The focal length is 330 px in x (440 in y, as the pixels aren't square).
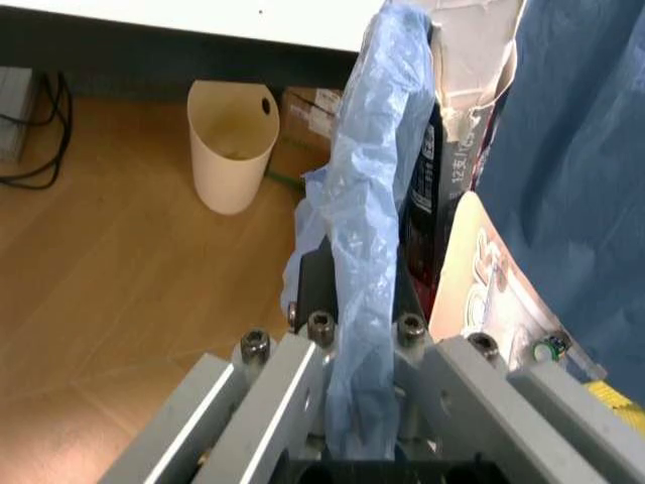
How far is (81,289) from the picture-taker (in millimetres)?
772

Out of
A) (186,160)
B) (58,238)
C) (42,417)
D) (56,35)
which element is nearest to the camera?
(56,35)

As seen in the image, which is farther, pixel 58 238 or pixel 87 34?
pixel 58 238

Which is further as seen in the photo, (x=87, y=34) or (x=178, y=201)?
(x=178, y=201)

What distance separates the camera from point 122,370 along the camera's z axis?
75.1 cm

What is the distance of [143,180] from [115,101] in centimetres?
21.8

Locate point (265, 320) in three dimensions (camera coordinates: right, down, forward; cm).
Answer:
(-14.9, 16.0, 90.4)

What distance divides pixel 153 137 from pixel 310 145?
466 millimetres

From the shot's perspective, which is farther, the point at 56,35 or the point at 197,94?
the point at 197,94

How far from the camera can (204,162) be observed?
2.629 feet

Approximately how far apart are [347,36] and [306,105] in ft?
2.527

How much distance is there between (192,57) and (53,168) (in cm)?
88.8

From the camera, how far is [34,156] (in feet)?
2.717

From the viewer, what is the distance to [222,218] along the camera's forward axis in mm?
953

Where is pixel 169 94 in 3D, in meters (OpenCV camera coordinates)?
(-0.461, -0.343, 1.002)

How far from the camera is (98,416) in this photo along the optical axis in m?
0.709

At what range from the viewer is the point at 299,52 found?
20.7cm

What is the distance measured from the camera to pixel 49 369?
70.4cm

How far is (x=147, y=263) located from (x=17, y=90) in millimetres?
454

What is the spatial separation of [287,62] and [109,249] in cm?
80.2

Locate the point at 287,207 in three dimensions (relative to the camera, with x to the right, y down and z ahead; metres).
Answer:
(-0.101, -0.085, 1.041)

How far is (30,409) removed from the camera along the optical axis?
0.674m

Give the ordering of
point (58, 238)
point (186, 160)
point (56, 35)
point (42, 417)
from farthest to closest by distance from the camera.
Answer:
point (186, 160)
point (58, 238)
point (42, 417)
point (56, 35)
